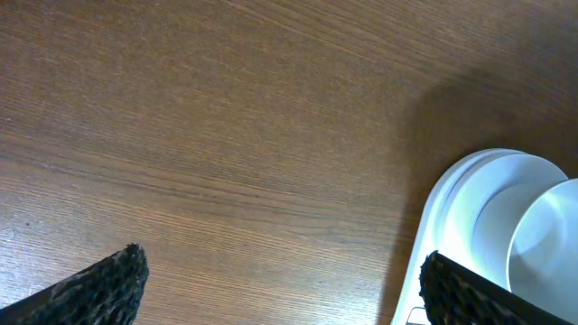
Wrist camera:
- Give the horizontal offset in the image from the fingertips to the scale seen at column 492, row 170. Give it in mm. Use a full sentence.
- I need to move sideways to line up with the scale seen at column 492, row 170, and the move is 177 millimetres to the right.
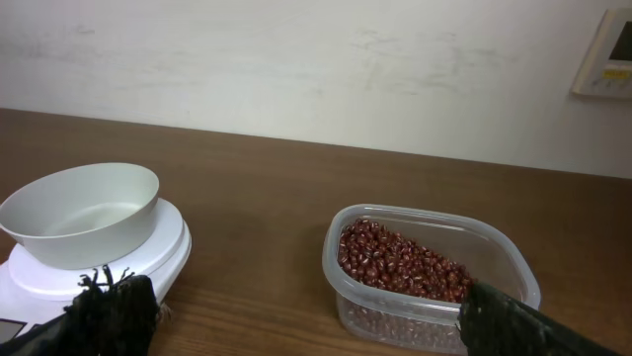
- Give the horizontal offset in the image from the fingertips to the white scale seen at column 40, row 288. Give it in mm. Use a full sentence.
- I need to move sideways to line up with the white scale seen at column 40, row 288, and the move is 218 millimetres to the left.
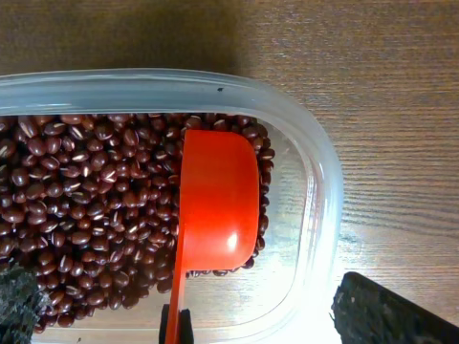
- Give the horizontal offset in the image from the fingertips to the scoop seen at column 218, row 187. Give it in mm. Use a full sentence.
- I need to move sideways to line up with the scoop seen at column 218, row 187, and the move is 10 millimetres to the right.
